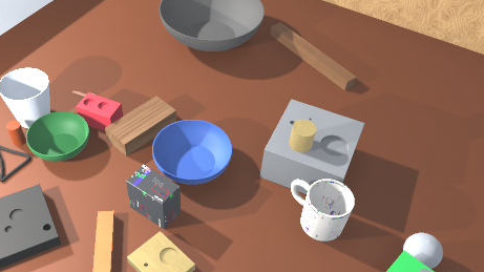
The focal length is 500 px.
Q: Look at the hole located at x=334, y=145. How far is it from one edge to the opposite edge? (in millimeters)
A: 48
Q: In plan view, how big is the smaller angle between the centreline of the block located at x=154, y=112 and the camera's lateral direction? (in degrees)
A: 48
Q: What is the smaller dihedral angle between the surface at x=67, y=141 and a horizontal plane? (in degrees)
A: 0
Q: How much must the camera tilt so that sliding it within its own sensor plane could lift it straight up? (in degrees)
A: 47
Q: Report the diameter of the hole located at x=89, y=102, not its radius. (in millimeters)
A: 21
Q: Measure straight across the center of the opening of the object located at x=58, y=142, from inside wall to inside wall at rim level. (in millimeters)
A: 108
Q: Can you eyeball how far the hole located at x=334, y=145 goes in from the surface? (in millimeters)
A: 8
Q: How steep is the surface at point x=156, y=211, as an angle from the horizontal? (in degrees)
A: 90
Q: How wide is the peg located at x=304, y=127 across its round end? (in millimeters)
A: 39
